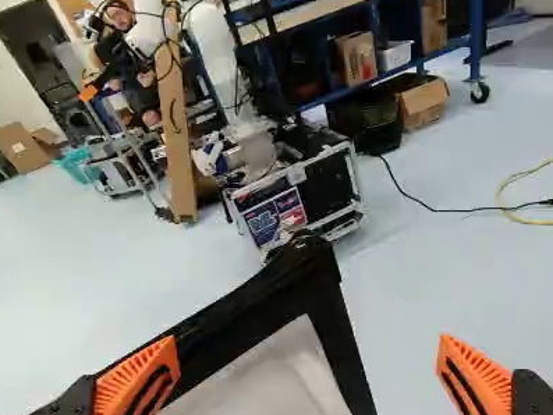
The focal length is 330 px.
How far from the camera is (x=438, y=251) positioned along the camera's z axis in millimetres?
1298

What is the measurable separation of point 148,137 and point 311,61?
1.601 meters

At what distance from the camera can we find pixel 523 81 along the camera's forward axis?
100.36 inches

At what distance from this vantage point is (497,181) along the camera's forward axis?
1.582 m

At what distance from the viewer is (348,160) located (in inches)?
56.37

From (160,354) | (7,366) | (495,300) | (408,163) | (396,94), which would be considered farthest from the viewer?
(396,94)

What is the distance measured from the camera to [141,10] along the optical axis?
1.259 metres

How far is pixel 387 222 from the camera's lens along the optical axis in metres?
1.587

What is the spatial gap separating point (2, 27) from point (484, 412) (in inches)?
276.15

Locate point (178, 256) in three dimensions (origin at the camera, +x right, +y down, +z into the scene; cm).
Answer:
(-55.3, 29.0, 193.4)

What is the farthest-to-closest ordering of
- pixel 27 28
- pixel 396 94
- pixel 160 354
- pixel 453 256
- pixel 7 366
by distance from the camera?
1. pixel 27 28
2. pixel 396 94
3. pixel 7 366
4. pixel 453 256
5. pixel 160 354

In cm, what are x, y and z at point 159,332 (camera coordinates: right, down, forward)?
(-50.6, 53.9, 140.9)

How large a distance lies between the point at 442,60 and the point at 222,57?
3209 millimetres

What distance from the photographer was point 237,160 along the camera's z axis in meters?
1.693

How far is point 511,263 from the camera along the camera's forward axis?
111.7cm

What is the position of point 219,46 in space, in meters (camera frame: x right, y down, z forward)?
(-0.190, -0.539, 1.289)

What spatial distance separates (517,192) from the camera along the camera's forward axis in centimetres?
146.0

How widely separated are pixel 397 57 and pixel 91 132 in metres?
3.328

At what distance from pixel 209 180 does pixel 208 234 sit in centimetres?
47.2

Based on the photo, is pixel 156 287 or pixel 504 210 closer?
pixel 504 210

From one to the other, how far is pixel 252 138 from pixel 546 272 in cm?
120.5

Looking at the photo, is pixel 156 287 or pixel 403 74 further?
pixel 403 74

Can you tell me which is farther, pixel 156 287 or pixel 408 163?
pixel 408 163
